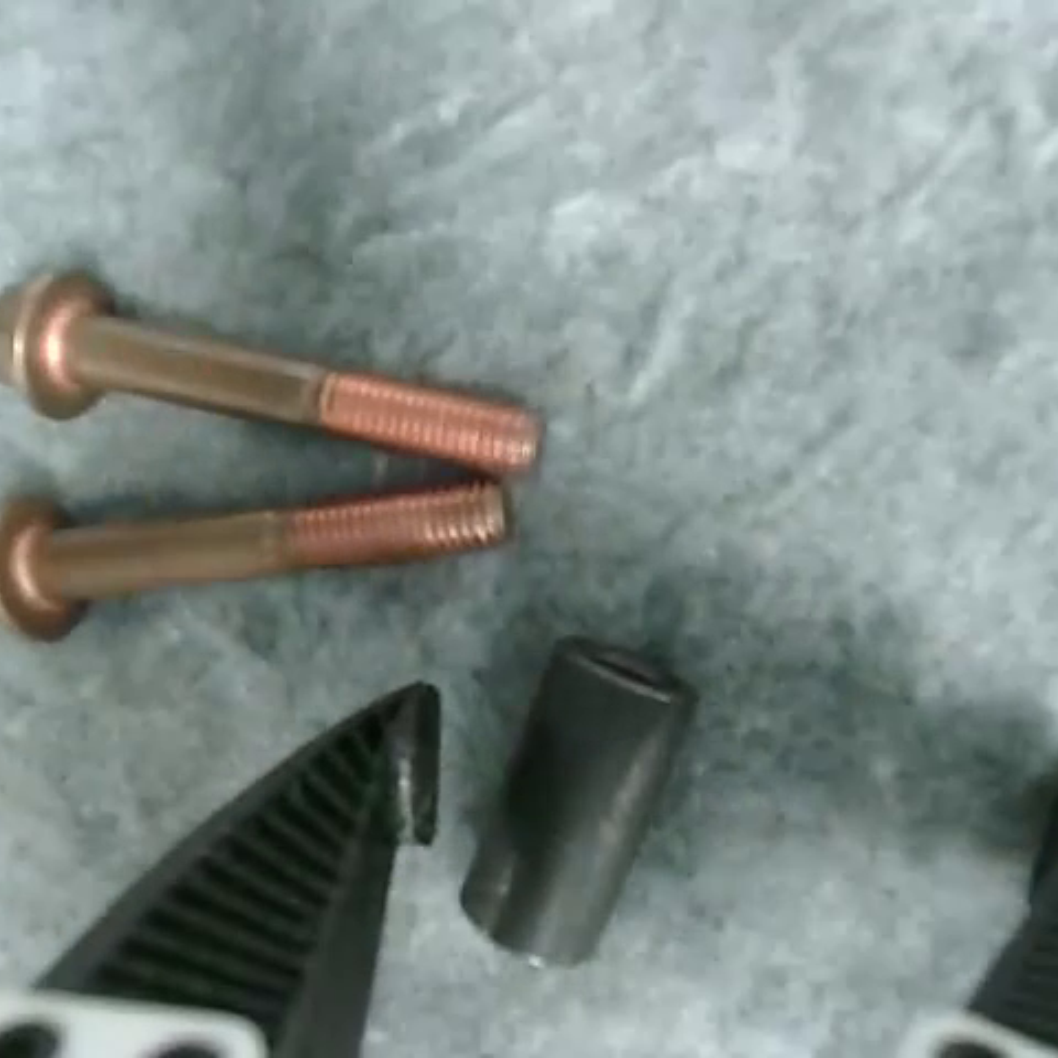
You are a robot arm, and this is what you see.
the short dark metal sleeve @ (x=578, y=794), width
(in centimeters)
1.8 cm
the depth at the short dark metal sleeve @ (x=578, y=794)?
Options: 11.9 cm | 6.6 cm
11.9 cm
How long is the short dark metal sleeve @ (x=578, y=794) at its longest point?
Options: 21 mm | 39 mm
39 mm
